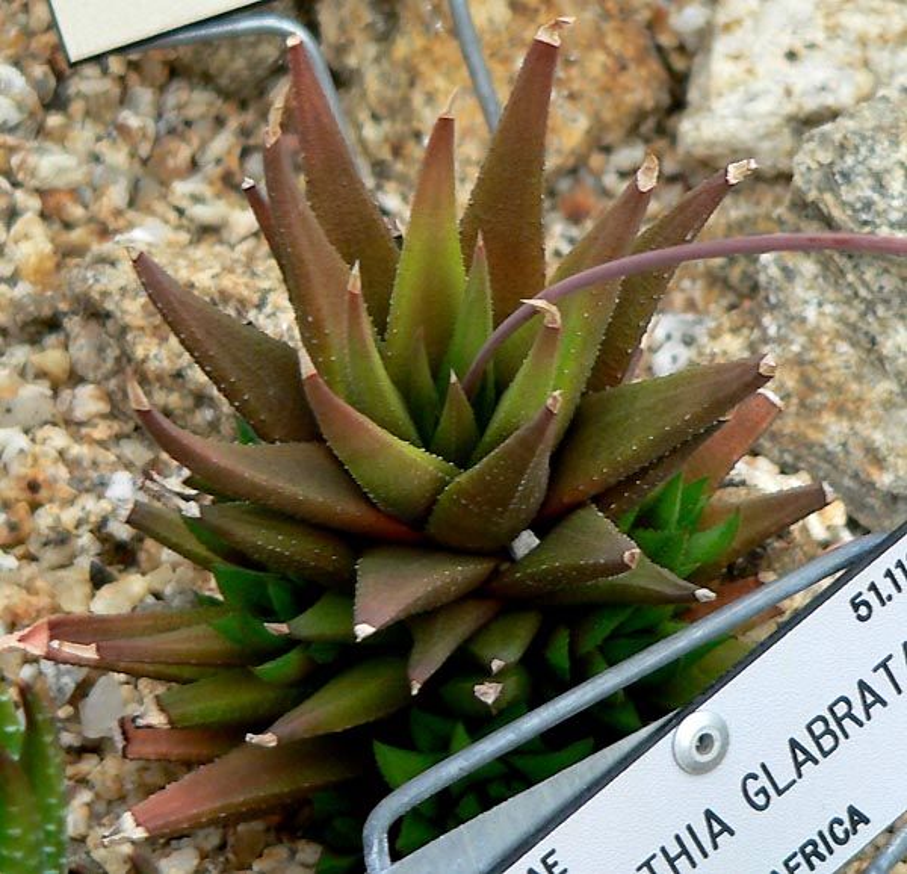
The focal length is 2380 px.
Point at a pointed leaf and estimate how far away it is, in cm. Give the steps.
Location: (514, 192)
Edge pixels: (505, 377), (541, 29)
Size in the image = √((541 − 505)² + (377 − 29)²) = 350 px
Physical size ≈ 4.3 cm
Distance = focal length × physical size / size in the image = 2380 × 4.3 / 350 = 29.2 cm
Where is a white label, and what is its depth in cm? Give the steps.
Location: (771, 756)
Edge pixels: (505, 871), (904, 650)
Size in the image = √((904 − 505)² + (871 − 650)²) = 456 px
Physical size ≈ 5.1 cm
Distance = focal length × physical size / size in the image = 2380 × 5.1 / 456 = 26.6 cm
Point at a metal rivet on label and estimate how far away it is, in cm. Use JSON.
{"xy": [700, 743], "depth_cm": 26.1}
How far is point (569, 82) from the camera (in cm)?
41.1
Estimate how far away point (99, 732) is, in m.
0.332
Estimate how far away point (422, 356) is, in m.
0.288
